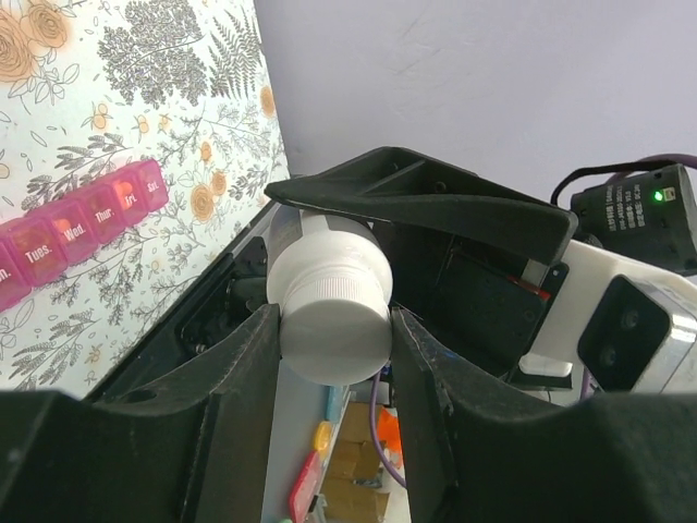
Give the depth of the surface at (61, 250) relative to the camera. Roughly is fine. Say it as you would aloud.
Two hundred seventy-five millimetres
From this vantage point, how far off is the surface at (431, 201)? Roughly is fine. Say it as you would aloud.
One hundred seventy-five millimetres
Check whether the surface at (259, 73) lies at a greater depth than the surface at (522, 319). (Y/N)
Y
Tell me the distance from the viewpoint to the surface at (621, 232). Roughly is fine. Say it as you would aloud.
Two hundred twenty-one millimetres
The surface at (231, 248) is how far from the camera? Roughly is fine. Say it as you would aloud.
Five hundred eighteen millimetres
